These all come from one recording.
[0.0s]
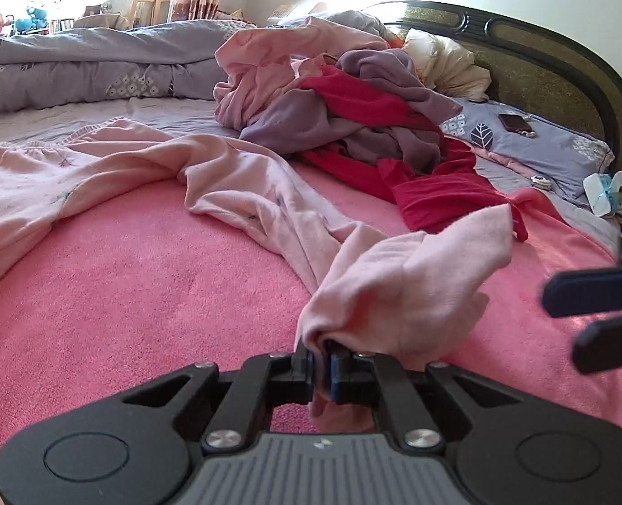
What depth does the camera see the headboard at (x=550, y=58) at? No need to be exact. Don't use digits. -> Eight hundred twenty-seven millimetres.
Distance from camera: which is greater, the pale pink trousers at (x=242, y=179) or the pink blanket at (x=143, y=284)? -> The pale pink trousers.
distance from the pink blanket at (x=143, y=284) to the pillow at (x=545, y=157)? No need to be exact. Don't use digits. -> Nine hundred twenty-nine millimetres.
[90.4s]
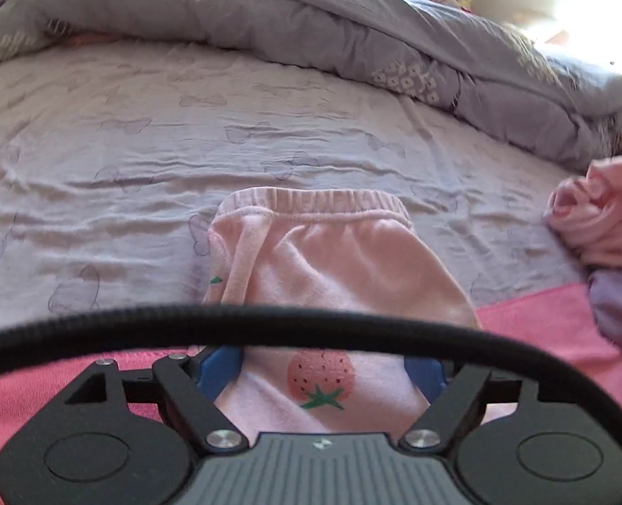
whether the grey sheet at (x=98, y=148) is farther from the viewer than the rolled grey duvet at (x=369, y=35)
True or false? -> False.
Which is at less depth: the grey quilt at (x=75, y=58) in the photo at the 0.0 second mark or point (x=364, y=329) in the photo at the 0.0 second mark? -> Point (x=364, y=329) in the photo at the 0.0 second mark.
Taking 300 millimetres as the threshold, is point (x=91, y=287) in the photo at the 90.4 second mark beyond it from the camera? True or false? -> False.
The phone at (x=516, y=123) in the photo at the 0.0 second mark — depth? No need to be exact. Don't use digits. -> Eight hundred nine millimetres.
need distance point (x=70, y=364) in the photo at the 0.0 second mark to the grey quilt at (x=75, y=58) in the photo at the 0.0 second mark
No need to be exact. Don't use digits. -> Eight hundred sixteen millimetres.
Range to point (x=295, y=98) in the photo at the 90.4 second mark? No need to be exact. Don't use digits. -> Three hundred ninety-eight millimetres.
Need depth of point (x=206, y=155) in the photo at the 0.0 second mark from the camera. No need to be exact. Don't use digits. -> Three hundred twenty-six millimetres.
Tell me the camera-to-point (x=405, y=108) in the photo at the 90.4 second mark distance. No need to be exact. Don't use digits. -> Four hundred ninety-nine millimetres.
